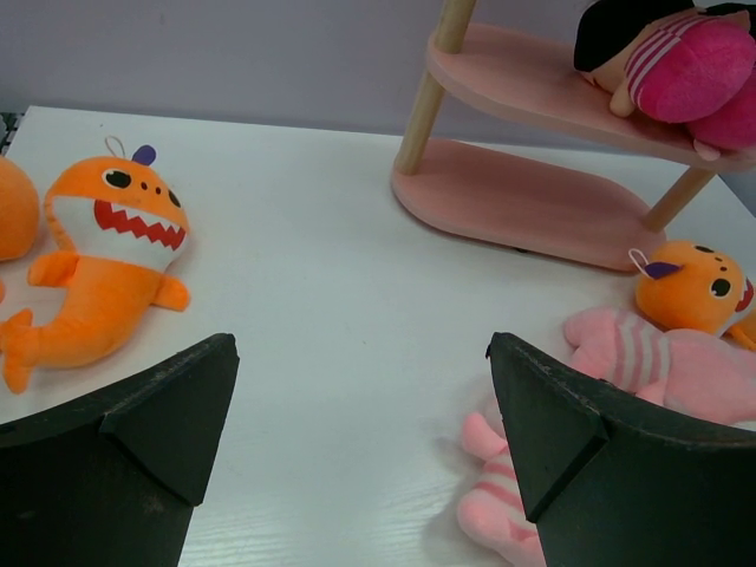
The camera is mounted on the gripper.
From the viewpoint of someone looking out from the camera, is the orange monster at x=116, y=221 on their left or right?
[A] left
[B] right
A
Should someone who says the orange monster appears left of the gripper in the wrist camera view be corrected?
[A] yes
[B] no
B
